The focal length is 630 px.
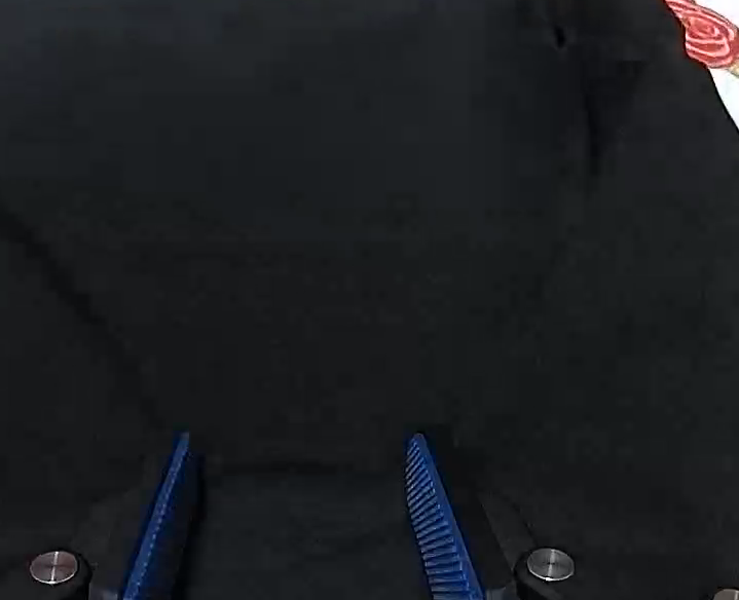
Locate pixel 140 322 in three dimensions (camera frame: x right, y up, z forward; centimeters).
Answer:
(-5.2, -0.5, 13.8)

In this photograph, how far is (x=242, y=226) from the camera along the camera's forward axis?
0.14m

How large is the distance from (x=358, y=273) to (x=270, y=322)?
2.3cm

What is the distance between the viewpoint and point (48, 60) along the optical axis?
0.15m

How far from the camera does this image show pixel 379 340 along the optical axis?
0.458ft

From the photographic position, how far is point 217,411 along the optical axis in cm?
13.3

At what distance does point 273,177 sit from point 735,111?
0.846ft

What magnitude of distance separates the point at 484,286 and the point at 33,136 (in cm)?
12.0

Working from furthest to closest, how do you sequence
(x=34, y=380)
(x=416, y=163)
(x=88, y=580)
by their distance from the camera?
(x=416, y=163) → (x=34, y=380) → (x=88, y=580)

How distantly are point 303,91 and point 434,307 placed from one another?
0.217ft

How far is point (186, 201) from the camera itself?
5.71 inches

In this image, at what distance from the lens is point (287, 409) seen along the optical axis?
0.13 metres

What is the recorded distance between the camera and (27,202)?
0.462 feet

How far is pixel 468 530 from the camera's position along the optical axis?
89mm

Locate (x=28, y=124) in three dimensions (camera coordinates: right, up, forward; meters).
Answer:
(-0.089, 0.047, 0.145)

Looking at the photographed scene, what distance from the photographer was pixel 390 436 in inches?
5.18

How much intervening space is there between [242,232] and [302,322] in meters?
0.03

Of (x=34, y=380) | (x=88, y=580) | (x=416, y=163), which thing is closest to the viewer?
(x=88, y=580)

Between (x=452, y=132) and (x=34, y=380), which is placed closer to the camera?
(x=34, y=380)

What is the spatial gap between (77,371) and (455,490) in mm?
88

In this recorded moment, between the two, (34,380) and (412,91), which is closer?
(34,380)

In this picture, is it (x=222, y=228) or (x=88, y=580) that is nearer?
(x=88, y=580)

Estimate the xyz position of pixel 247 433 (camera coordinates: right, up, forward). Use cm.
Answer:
(-2.6, -2.9, 13.1)
